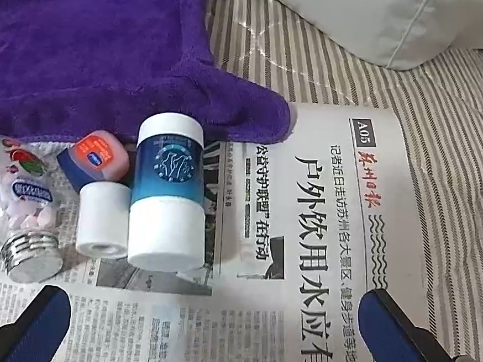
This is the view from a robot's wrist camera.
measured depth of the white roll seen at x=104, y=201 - 16 centimeters
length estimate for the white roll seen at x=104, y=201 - 4 centimeters
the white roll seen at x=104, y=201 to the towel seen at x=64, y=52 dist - 17 centimeters
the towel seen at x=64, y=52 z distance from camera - 25 centimeters
